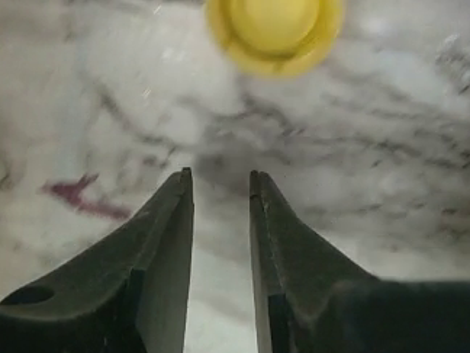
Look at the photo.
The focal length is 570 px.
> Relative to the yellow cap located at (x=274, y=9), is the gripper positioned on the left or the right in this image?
Left.
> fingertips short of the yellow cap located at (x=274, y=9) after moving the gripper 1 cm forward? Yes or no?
Yes.
